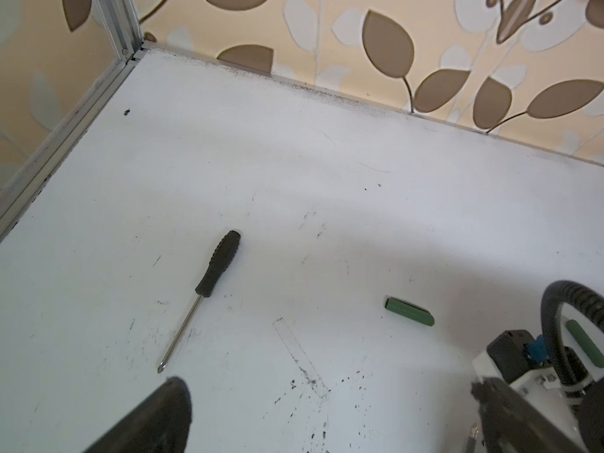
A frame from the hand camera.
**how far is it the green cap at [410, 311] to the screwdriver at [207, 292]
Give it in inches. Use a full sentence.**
The actual distance between the green cap at [410, 311] and the screwdriver at [207, 292] is close to 9 in.

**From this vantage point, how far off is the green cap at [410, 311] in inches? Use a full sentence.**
The scene depth at the green cap at [410, 311] is 13 in.

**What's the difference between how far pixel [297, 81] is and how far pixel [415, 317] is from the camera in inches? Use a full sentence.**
The additional distance from the camera to pixel [297, 81], beyond pixel [415, 317], is 9 in.

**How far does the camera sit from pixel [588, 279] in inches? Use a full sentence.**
The photo places pixel [588, 279] at a depth of 15 in.

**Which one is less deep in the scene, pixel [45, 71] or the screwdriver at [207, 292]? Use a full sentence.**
Looking at pixel [45, 71] and the screwdriver at [207, 292], the camera sits closer to the screwdriver at [207, 292].

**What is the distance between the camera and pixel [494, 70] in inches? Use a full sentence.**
Pixel [494, 70] has a depth from the camera of 18 in.

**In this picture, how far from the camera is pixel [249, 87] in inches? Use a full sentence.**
The z-distance from the camera to pixel [249, 87] is 20 in.

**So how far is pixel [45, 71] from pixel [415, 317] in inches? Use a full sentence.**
As the crow flies, pixel [45, 71] to pixel [415, 317] is 22 in.

